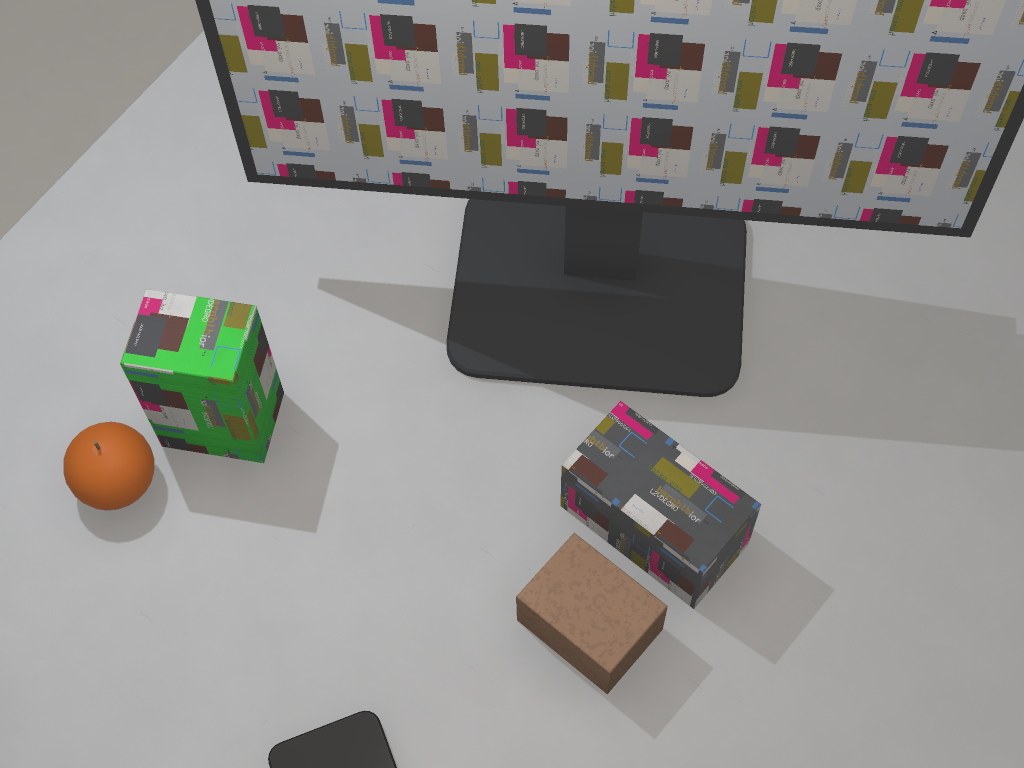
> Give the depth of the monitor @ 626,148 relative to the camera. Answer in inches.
40.2
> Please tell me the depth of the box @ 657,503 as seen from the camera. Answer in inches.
40.6
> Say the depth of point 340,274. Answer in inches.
47.3
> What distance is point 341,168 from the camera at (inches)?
42.3
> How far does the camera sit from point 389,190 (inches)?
43.0
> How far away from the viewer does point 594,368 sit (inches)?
45.2
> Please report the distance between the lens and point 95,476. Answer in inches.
42.1
